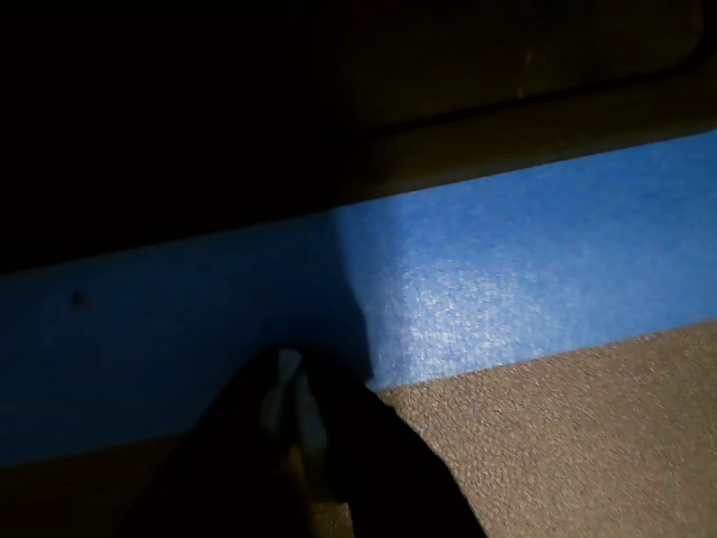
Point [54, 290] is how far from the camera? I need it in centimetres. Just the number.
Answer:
9.6
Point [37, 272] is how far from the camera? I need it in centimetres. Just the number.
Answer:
9.6
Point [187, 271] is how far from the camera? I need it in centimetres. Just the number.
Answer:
9.6
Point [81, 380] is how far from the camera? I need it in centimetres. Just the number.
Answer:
9.8
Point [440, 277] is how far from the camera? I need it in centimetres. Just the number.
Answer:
9.8
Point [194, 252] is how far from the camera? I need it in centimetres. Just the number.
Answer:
9.6
